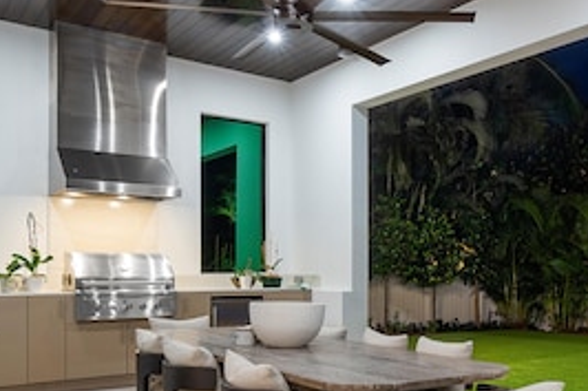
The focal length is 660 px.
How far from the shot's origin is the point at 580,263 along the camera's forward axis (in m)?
9.27

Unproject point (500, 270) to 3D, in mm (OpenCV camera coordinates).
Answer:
(3468, 1244, 10561)

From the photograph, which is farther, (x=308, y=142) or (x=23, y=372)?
(x=308, y=142)

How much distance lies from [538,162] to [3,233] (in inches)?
306

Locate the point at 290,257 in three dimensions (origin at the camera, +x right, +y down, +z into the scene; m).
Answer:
(0.00, 0.75, 7.98)

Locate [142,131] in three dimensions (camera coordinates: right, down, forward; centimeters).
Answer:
(-142, -60, 716)

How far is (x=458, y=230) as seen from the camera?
10.3 m

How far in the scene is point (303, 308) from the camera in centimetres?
335

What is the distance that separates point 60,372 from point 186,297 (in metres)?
1.24

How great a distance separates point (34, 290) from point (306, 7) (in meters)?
3.98

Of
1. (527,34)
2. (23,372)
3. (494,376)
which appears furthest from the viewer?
(23,372)

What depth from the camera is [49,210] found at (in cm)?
693

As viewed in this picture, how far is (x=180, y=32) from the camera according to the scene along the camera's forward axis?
683 centimetres

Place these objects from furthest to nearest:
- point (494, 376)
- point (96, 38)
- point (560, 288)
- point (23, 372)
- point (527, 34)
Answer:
point (560, 288) → point (96, 38) → point (23, 372) → point (527, 34) → point (494, 376)

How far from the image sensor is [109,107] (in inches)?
277

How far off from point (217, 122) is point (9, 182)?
7.11 ft

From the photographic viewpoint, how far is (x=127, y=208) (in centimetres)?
725

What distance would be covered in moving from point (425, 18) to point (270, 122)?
4430mm

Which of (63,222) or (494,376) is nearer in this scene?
(494,376)

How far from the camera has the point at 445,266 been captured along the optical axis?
32.2 feet

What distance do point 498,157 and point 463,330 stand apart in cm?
298

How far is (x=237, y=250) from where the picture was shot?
25.6 ft

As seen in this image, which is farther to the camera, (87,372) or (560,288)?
(560,288)
